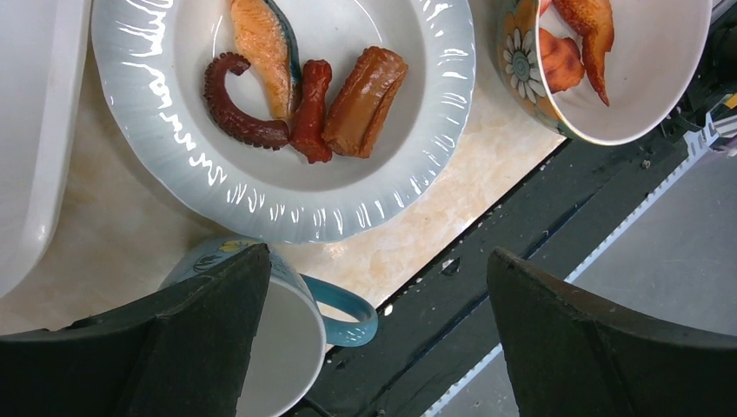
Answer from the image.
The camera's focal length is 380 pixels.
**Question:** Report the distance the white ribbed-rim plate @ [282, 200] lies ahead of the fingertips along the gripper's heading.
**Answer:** 7 cm along the approach axis.

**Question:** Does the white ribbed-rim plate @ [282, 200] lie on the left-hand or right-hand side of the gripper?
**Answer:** Left for the white ribbed-rim plate @ [282, 200].

